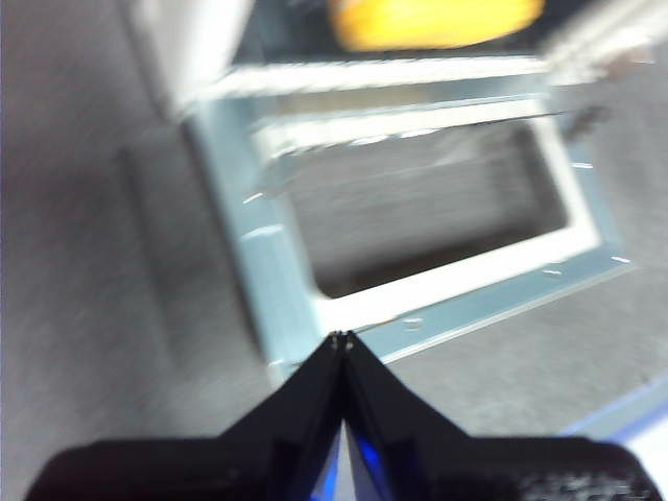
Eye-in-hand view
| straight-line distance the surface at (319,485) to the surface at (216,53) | 0.193 metres |
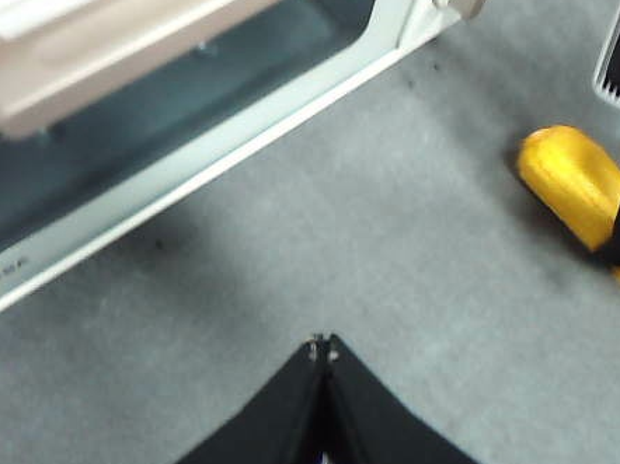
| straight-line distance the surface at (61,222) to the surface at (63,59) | 0.129 metres |
